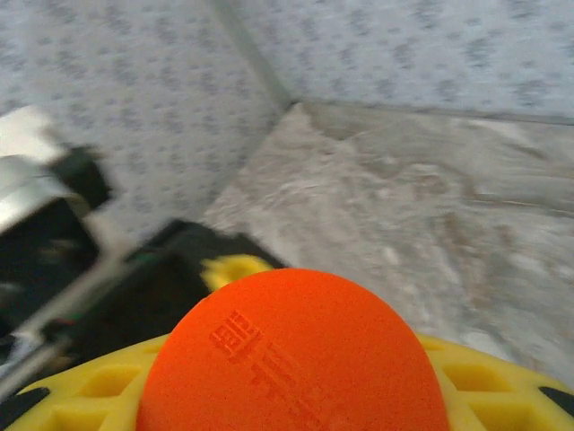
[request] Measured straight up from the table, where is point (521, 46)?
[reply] It's 10.6 cm up.
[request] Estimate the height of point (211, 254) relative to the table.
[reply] Its height is 32.1 cm.
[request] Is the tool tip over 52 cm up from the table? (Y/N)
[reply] N
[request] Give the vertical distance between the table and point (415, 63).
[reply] Its height is 8.5 cm.
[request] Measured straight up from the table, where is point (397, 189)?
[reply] Its height is 0.0 cm.
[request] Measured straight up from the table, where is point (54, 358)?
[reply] It's 34.1 cm up.
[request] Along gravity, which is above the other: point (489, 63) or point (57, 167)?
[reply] Point (57, 167) is higher.
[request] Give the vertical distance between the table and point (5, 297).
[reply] It's 37.4 cm up.
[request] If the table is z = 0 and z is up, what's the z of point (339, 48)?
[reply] It's 12.3 cm up.
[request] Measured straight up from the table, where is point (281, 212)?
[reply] It's 0.0 cm up.
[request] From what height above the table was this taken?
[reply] It's 41.0 cm up.
